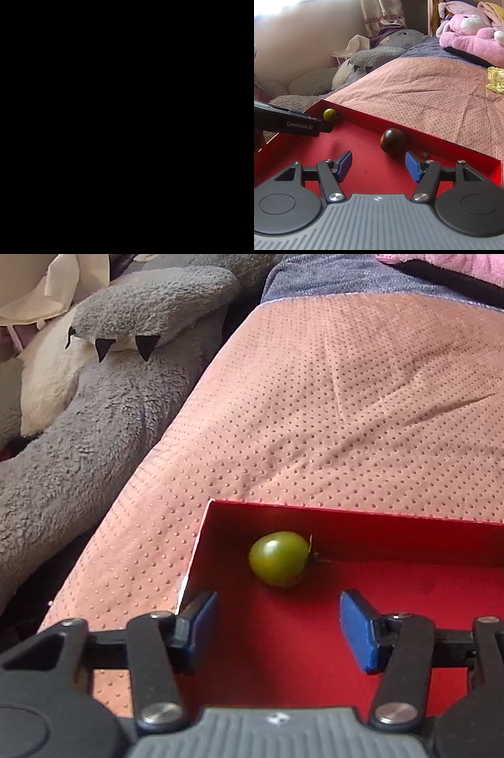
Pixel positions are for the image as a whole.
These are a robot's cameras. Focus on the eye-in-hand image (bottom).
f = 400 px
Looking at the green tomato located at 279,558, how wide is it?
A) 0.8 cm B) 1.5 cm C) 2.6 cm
C
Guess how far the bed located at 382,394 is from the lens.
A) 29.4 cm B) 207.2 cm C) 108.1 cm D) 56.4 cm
A
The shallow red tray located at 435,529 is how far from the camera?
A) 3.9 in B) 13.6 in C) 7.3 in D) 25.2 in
C
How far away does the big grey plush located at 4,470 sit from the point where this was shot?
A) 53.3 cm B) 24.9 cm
A
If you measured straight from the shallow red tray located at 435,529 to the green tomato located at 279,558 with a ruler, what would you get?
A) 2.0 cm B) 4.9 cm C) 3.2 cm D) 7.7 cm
D
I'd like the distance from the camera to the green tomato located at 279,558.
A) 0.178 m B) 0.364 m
A
